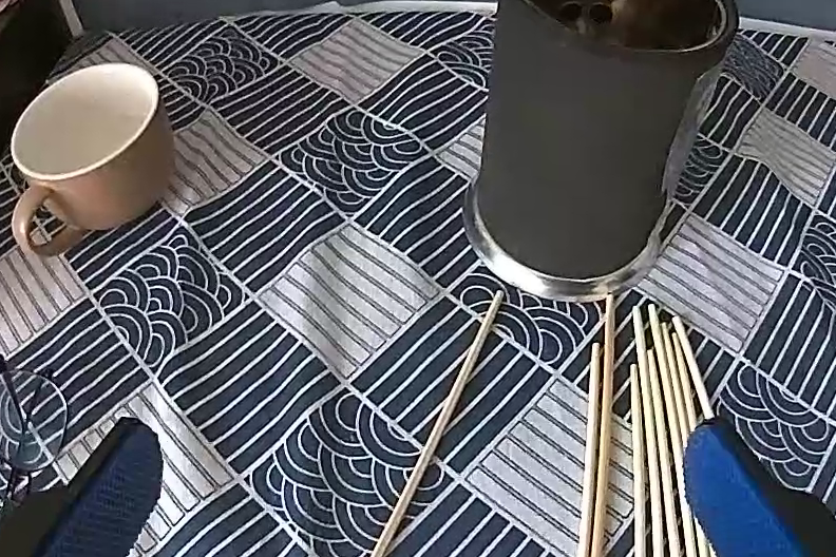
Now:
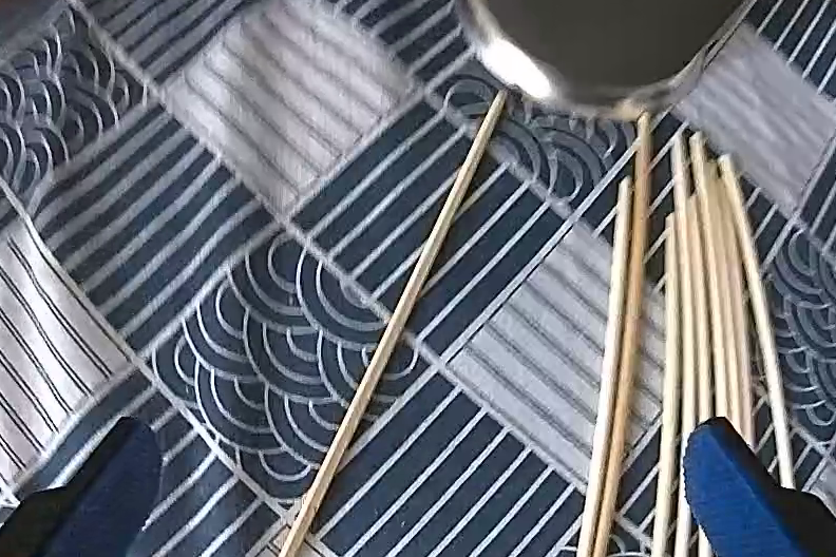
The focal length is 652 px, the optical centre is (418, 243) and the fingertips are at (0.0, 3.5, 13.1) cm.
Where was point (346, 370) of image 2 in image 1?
[392, 484]
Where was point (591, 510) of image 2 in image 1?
out of view
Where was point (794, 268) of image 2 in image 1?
[742, 394]
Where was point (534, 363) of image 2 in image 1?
[531, 475]
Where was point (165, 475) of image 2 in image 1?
[255, 556]
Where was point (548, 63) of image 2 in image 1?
[534, 265]
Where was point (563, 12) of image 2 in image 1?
[538, 228]
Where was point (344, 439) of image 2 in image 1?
[390, 532]
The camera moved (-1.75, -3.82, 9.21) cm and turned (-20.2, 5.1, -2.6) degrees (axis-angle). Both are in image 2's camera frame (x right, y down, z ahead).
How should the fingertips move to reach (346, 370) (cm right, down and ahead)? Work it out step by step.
Match in image 1: (392, 484)
Lens distortion: too large to triangulate
Estimated depth ≈ 21.8 cm
Right of the camera = (x - centre x) * depth / focal length = (346 - 418) * 21.8 / 652 = -2.4 cm
Down from the camera = (y - centre y) * depth / focal length = (370 - 243) * 21.8 / 652 = 4.2 cm
From the fingertips = (right, down, depth) - fingertips = (-2.4, 4.2, 21.8) - (0.0, 3.5, 13.1) = (-2.4, 0.7, 8.7) cm
Between the fingers? no
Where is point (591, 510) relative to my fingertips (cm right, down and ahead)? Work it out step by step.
Match in image 1: out of view, so can't triangulate
Estimated depth ≈ 20.9 cm
Right of the camera ≈ 6.1 cm
Down from the camera ≈ 9.4 cm
From the fingertips = (right, down, depth) - fingertips = (6.1, 9.4, 20.9) - (0.0, 3.5, 13.1) = (6.1, 5.9, 7.8) cm
Between the fingers? no
